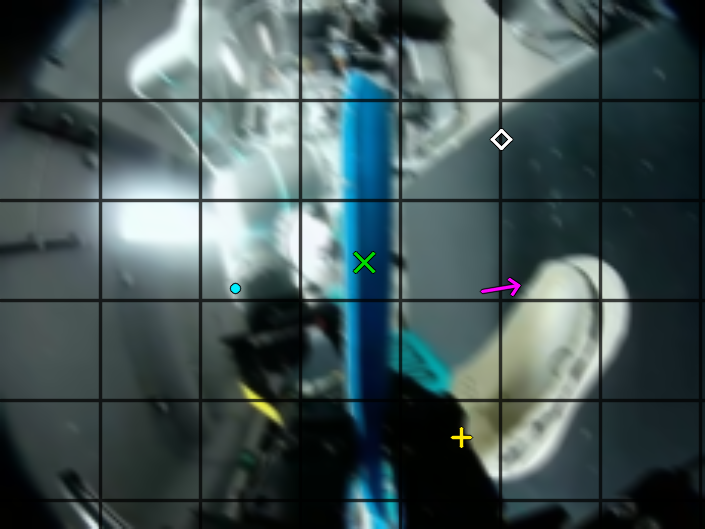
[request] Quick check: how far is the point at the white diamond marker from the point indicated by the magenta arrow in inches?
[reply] It comes to 6.3 in.
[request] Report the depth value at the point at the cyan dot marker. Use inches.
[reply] It's 12.2 in away.
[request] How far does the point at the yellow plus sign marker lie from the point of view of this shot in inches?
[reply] 2.4 in from the camera.
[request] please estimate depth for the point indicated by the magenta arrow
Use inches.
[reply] It's about 9.1 in away.
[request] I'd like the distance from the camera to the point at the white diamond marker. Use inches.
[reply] The point at the white diamond marker sits about 8.8 in away.
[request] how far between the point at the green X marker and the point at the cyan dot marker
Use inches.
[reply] ~11.4 in
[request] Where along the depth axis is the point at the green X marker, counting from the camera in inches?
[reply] The camera is 2.6 in from the point at the green X marker.
